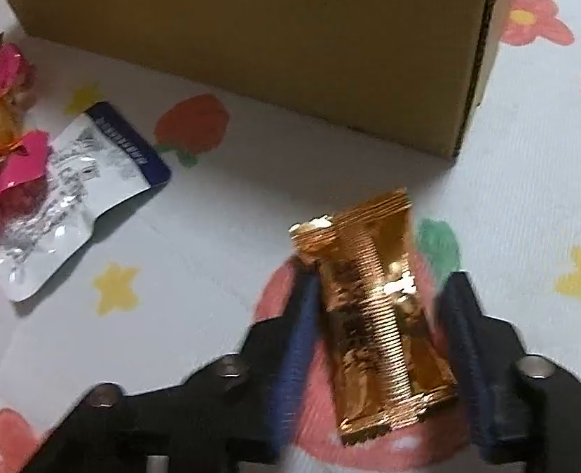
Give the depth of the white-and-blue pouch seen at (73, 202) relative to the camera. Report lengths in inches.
around 5.9 in

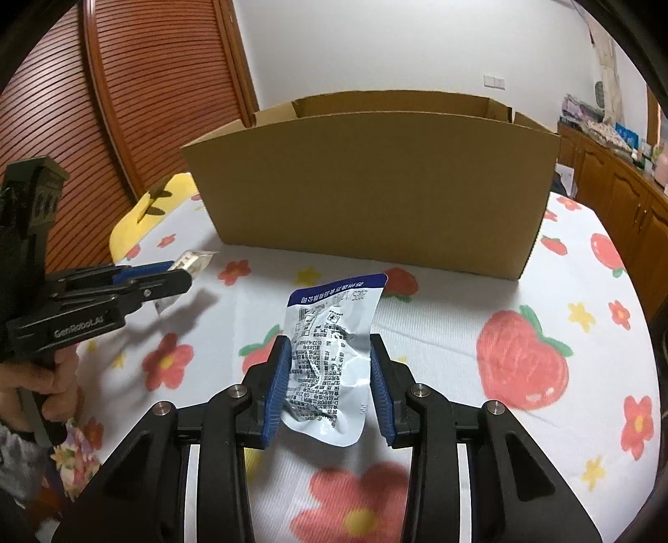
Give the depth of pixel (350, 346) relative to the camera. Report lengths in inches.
around 4.3 in

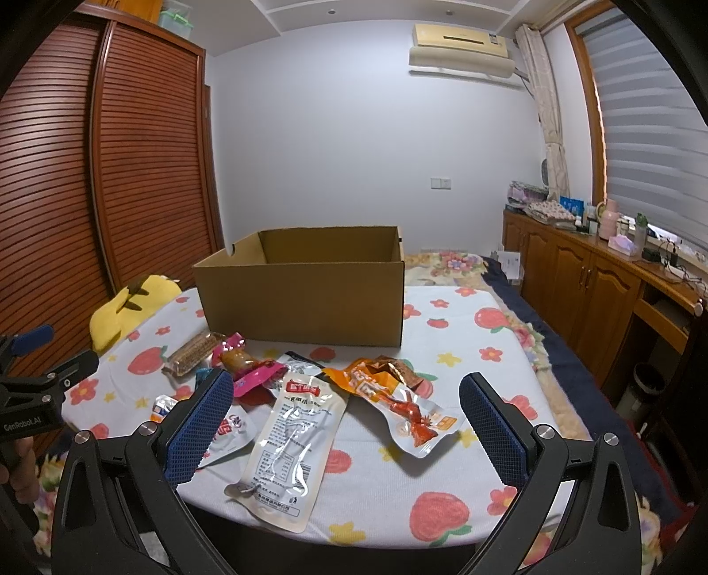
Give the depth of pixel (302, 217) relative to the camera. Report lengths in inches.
around 88.6 in

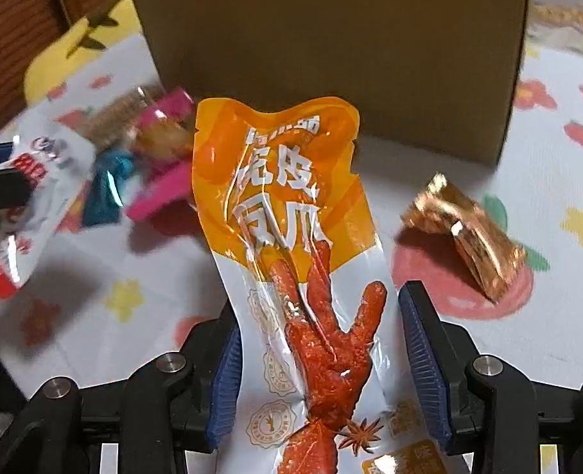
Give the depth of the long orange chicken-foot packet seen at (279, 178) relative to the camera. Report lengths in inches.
around 5.0 in

